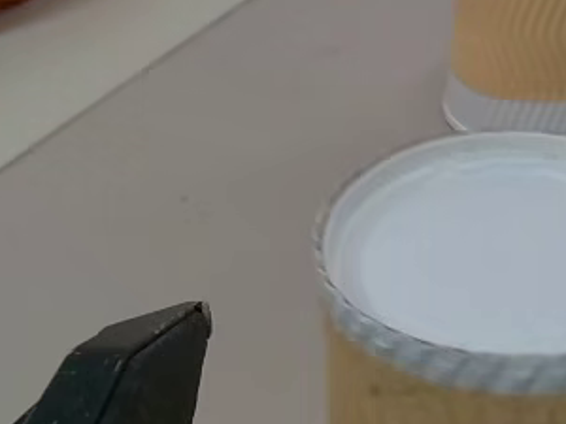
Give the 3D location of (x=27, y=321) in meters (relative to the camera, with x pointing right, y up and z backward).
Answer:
(-0.072, -0.032, -0.222)

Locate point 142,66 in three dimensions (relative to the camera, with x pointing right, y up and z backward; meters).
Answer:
(-0.062, 0.065, -0.354)

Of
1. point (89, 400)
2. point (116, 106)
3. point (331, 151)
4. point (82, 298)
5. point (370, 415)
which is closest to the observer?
point (89, 400)

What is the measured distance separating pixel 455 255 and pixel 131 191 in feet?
0.619

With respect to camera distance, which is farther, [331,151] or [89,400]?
[331,151]

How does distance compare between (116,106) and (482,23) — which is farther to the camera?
(116,106)

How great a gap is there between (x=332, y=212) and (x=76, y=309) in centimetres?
13.4

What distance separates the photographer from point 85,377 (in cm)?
7.6

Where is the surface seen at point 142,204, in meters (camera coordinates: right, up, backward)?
(-0.047, 0.002, -0.263)

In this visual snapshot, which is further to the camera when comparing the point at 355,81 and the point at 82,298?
the point at 355,81

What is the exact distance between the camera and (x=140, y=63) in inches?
14.07

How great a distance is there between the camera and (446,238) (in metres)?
0.102

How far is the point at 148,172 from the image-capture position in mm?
280

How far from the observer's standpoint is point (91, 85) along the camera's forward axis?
34.6 centimetres

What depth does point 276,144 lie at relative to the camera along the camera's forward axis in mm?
282

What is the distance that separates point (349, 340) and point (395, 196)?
28 millimetres

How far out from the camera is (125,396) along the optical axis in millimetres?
75

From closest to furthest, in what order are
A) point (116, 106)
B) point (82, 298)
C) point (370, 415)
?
point (370, 415) < point (82, 298) < point (116, 106)

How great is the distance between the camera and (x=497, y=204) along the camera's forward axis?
106 mm

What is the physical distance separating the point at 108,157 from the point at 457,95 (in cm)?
13.2

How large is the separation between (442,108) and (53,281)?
151mm

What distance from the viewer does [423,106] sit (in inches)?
11.30
